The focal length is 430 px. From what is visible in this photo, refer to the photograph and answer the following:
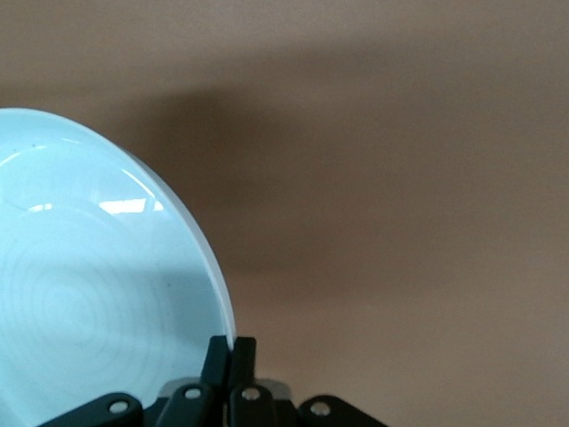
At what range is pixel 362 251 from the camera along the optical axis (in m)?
0.473

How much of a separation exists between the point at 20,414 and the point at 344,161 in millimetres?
334

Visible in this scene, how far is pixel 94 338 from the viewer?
19.3 centimetres

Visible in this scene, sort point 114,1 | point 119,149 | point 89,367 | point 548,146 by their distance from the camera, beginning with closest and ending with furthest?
point 119,149
point 89,367
point 114,1
point 548,146

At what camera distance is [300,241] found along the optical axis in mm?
465

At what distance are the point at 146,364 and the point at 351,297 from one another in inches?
13.37

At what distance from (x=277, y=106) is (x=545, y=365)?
47.2 cm

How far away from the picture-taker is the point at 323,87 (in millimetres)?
399

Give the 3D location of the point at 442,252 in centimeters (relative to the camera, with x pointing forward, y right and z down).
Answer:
(47.8, 17.5, 4.3)

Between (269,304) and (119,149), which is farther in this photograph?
(269,304)

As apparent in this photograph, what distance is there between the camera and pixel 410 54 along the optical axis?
39.1 centimetres

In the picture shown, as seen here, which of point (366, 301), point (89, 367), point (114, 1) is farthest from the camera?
point (366, 301)

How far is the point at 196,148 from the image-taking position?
418mm

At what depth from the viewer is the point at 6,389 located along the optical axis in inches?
7.99

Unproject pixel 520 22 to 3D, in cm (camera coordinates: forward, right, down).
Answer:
(38.4, 21.0, -17.1)

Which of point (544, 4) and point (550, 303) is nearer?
point (544, 4)

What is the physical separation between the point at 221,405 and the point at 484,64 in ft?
1.287

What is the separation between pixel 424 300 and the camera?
1.652 feet

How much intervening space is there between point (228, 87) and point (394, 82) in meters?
0.156

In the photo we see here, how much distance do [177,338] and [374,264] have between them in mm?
332

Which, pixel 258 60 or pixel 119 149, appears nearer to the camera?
pixel 119 149

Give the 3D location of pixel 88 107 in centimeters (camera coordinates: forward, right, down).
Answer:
(39.7, -18.9, -10.2)

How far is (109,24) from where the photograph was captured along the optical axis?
1.207 ft
